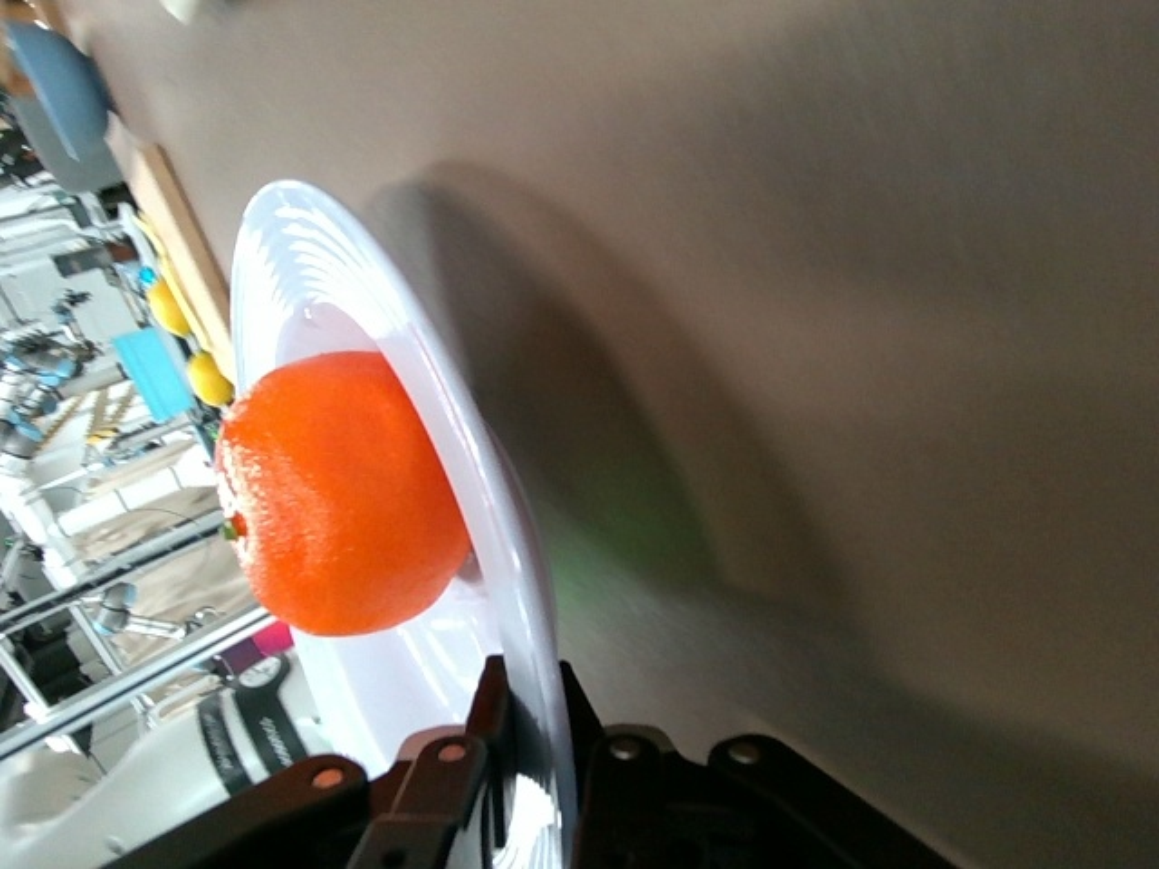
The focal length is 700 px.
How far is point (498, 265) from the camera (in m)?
0.17
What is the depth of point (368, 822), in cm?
10.7
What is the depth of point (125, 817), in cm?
57.1
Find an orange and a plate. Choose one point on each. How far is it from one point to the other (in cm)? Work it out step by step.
Orange: at (344, 516), depth ≈ 15.4 cm
Plate: at (319, 288), depth ≈ 18.3 cm
Gap across the image ≈ 5.9 cm
Depth gap = 18.3 − 15.4 = 2.9 cm
Straight-line distance = √(gap across the image² + depth gap²) = √(5.9² + 2.9²) = 6.6 cm
